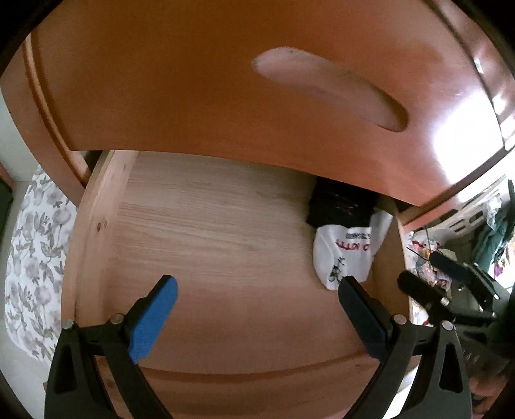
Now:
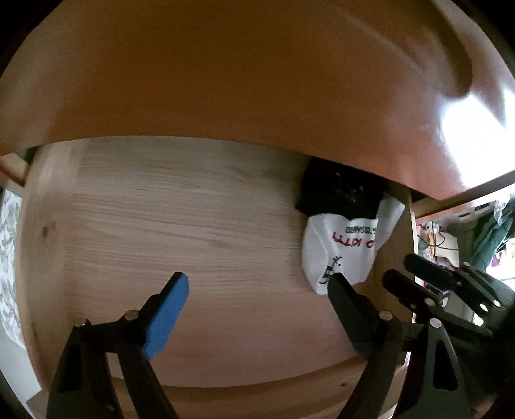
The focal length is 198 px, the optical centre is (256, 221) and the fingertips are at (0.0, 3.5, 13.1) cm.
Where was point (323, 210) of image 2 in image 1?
[327, 222]
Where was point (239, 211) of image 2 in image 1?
[262, 223]
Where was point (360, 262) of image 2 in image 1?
[360, 262]
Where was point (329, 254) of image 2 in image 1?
[334, 256]
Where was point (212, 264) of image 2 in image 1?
[237, 263]
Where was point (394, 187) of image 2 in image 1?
[382, 203]
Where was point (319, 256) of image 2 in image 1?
[326, 258]
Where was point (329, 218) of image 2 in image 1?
[333, 228]
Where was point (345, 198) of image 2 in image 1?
[344, 213]
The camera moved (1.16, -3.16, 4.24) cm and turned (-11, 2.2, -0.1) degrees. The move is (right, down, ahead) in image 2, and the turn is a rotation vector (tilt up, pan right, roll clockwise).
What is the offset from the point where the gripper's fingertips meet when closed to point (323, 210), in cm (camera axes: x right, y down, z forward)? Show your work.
In image 1: (327, 222)
Lens distortion: small
With the camera's turn undone = (327, 222) rotated by (11, -2.2, 0.1) degrees = (320, 184)
Shift in y = 184 - 210 = -26 px
Pixels from centre = 184 - 221 = -37 px
Depth = (focal length * move down - pixels from centre * move ahead) / shift = (198 * (-3.16) - (-37) * 4.24) / (-26) = (-625.68 - (-156.88)) / (-26) = -468.8 / (-26) = 18.0 cm
Right of the camera ≈ 6.4 cm
Down from the camera ≈ -1.0 cm
Offset = (right, down, depth) - fingertips = (6.4, -1.0, 18.0) - (0.0, 3.5, 13.1) = (6.4, -4.5, 4.9) cm
Between the fingers? no
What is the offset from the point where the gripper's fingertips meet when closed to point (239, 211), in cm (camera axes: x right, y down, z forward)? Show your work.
In image 1: (262, 223)
Lens distortion: small
With the camera's turn undone = (262, 223) rotated by (11, -2.2, 0.1) degrees = (254, 185)
Shift in y = 185 - 211 = -26 px
Pixels from centre = 185 - 221 = -36 px
Depth = (focal length * move down - pixels from centre * move ahead) / shift = (198 * (-3.16) - (-36) * 4.24) / (-26) = (-625.68 - (-152.64)) / (-26) = -473.04 / (-26) = 18.2 cm
Right of the camera = (x - centre x) * depth / focal length = (239 - 256) * 18.2 / 198 = -1.6 cm
Down from the camera = (y - centre y) * depth / focal length = (211 - 221) * 18.2 / 198 = -0.9 cm
Offset = (right, down, depth) - fingertips = (-1.6, -0.9, 18.2) - (0.0, 3.5, 13.1) = (-1.6, -4.4, 5.1) cm
Between the fingers? no
